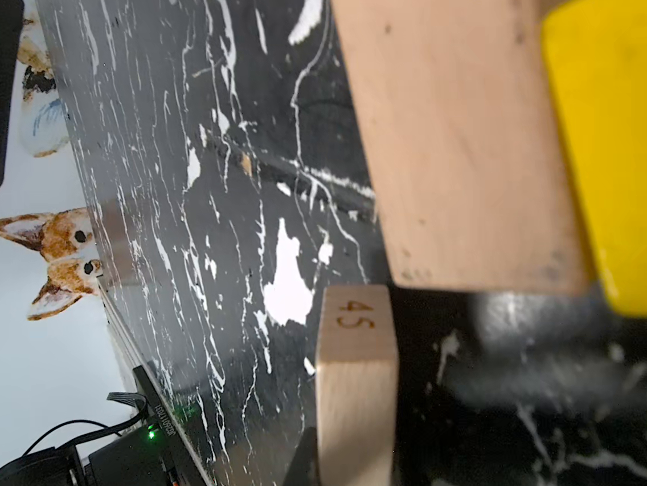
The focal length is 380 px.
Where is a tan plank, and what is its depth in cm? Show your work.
Location: (359, 351)
Endpoints: (316, 423), (394, 425)
Span in pixels = sqrt((394 - 316)**2 + (425 - 423)**2) = 78 px
Physical span ~ 1.3 cm
Depth = focal length * physical span / span in pixels = 380 * 1.3 / 78 = 6.3 cm
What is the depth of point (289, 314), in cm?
12.7
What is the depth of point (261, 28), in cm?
9.9
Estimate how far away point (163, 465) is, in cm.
35.5
